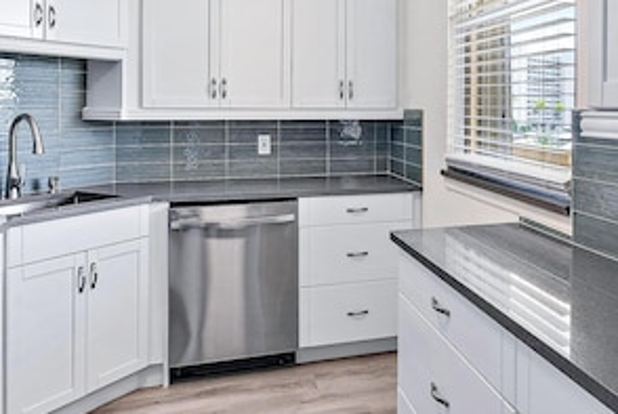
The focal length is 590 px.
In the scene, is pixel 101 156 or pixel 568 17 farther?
pixel 101 156

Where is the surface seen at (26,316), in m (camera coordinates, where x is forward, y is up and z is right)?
(2.65, -0.41, -1.09)

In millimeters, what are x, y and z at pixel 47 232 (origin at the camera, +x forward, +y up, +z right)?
(2668, -79, -1043)

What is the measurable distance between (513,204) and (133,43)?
2148 millimetres

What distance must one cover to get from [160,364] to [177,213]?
744mm

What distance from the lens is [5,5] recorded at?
2741mm

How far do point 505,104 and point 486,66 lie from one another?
0.86 ft

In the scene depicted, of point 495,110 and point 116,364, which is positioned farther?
point 116,364

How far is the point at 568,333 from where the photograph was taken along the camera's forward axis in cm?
114

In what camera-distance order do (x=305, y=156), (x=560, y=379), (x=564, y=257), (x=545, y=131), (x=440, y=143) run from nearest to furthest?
(x=560, y=379)
(x=564, y=257)
(x=545, y=131)
(x=440, y=143)
(x=305, y=156)

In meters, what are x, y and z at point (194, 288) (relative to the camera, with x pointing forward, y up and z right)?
(3.14, -0.38, -0.54)

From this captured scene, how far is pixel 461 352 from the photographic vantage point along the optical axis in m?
1.54

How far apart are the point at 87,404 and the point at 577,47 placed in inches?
102

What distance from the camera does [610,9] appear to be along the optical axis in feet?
3.83

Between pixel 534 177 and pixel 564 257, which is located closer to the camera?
pixel 564 257

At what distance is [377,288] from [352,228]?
371 millimetres

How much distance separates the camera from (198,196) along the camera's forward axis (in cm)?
312

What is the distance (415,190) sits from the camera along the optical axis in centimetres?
325

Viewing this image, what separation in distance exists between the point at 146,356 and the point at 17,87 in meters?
1.47

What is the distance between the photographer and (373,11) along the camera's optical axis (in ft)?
11.1

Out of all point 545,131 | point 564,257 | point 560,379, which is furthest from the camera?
point 545,131

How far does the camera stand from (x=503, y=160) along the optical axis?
93.1 inches

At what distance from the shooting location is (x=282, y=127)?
12.0ft
